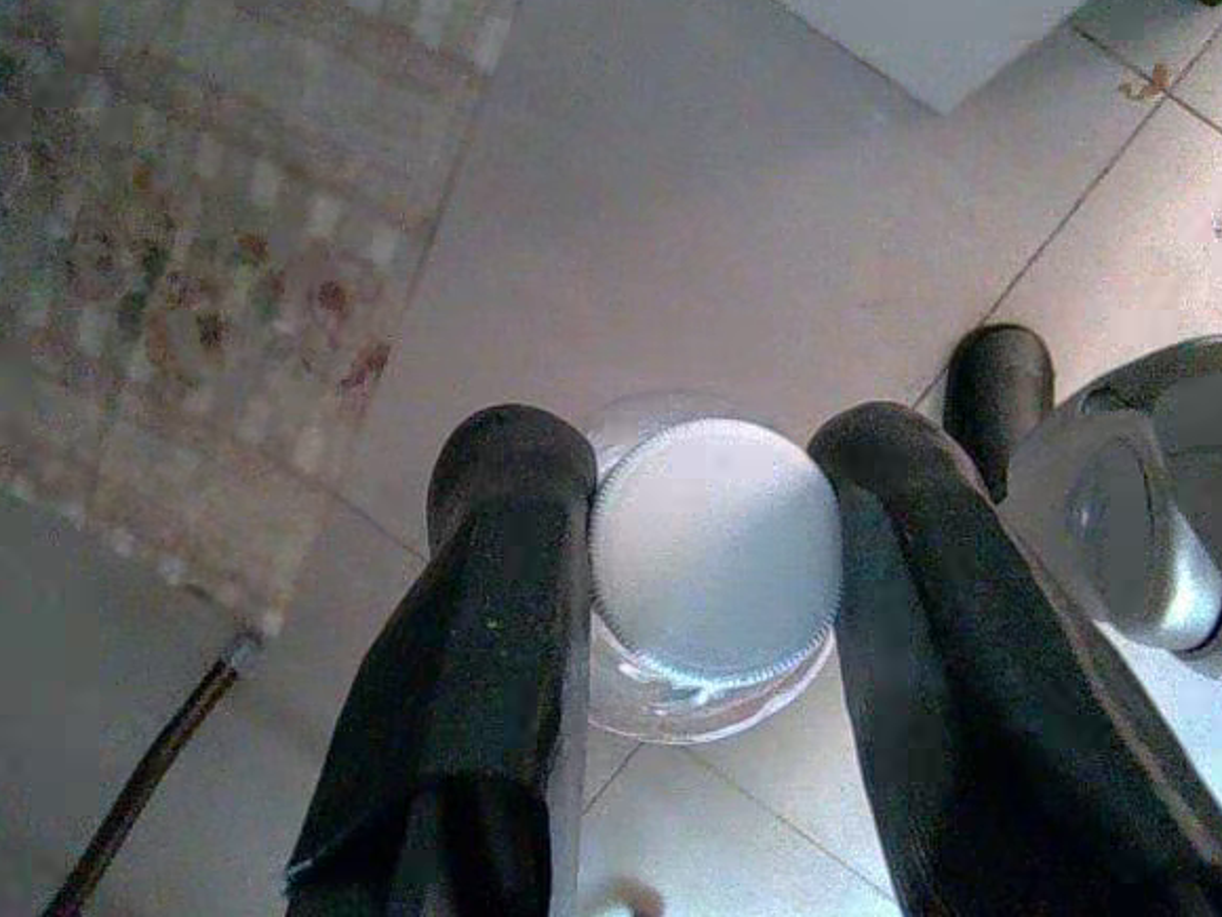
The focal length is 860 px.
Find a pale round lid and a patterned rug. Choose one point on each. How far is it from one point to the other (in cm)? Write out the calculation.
Pale round lid: pixel (715, 517), depth ~ 9.0 cm
Patterned rug: pixel (220, 110), depth ~ 67.0 cm
Difference across the image ~ 42.4 cm
Depth difference = 67.0 - 9.0 = 58.0 cm
Straight-line distance = sqrt(difference across the image**2 + depth difference**2) = sqrt(42.4**2 + 58.0**2) = 71.8 cm
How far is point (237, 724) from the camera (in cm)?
78.5
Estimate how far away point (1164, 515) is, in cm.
25.2
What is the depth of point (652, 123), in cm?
61.1
